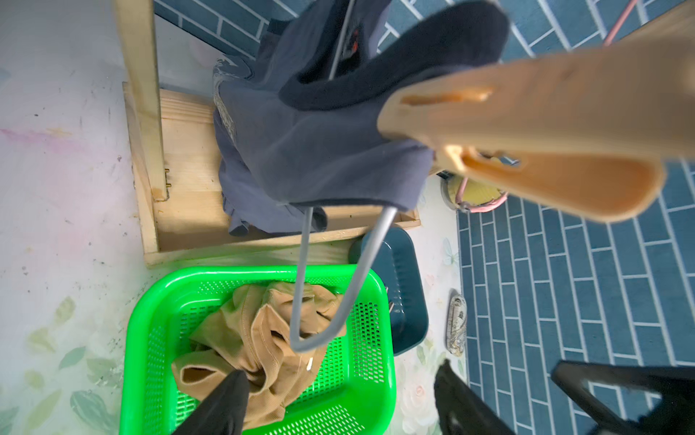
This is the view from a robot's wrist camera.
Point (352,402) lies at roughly 17.8 inches from the camera.
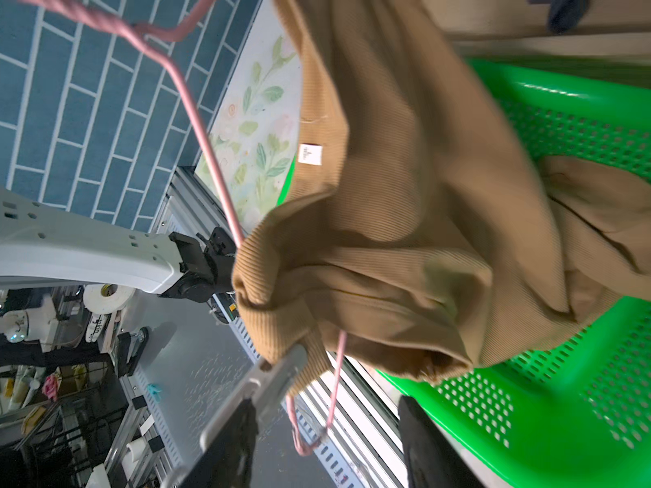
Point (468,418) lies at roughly 9.2 inches from the camera.
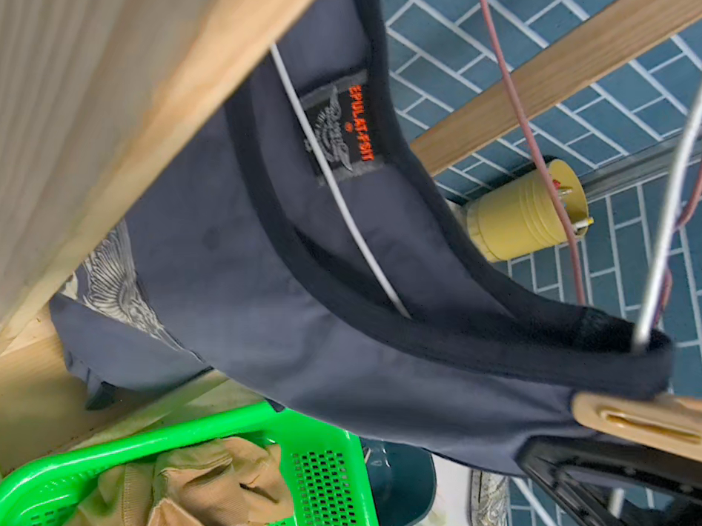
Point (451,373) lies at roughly 8.2 inches from the camera.
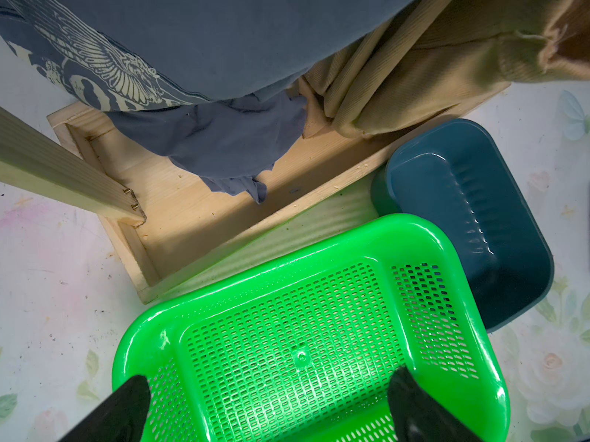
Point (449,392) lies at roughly 12.8 inches from the camera.
